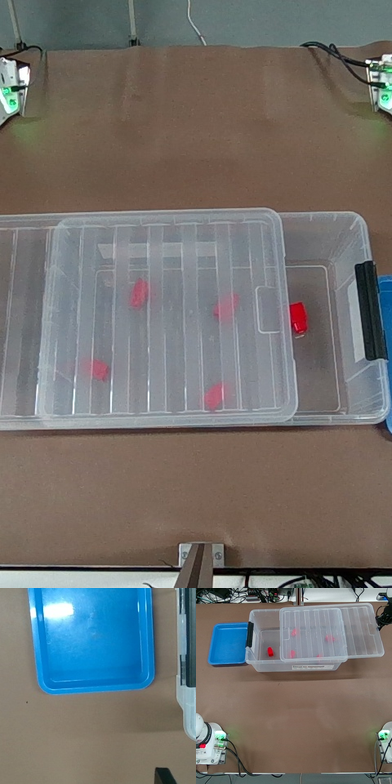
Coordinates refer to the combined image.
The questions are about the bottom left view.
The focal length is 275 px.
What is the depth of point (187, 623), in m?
0.453
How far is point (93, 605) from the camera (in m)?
0.620
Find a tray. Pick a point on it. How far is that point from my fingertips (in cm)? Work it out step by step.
Where the fingertips would meet: pixel (73, 783), depth ~ 16.4 cm
Tray: pixel (88, 613), depth ~ 62.3 cm
Forward = object depth - fingertip depth = 62.3 - 16.4 = 45.9 cm
Right of the fingertips ~ 0.6 cm
Down from the fingertips ~ -21.3 cm
Distance = sqrt(forward**2 + right**2 + down**2) = sqrt(45.9**2 + 0.6**2 + (-21.3)**2) = 50.6 cm
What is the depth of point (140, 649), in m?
0.630
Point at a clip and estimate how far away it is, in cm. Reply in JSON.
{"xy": [192, 631], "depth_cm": 45.0}
